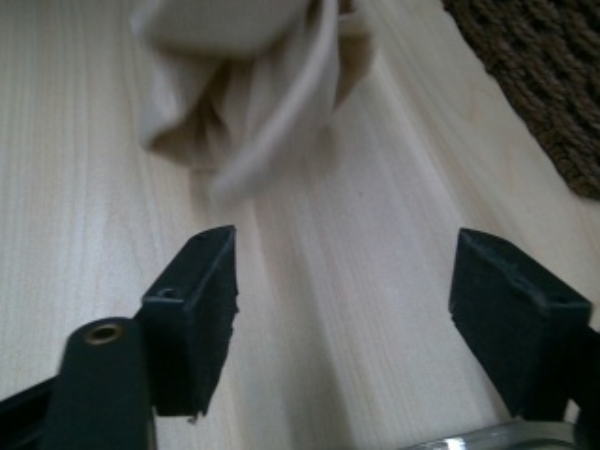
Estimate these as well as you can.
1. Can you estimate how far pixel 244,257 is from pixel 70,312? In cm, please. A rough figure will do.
6cm
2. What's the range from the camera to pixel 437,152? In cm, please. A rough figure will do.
19cm
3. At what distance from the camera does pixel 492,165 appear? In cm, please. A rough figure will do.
18cm
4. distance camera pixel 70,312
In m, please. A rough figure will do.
0.15m
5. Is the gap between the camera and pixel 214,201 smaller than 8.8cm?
No
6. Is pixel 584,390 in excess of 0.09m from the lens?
No
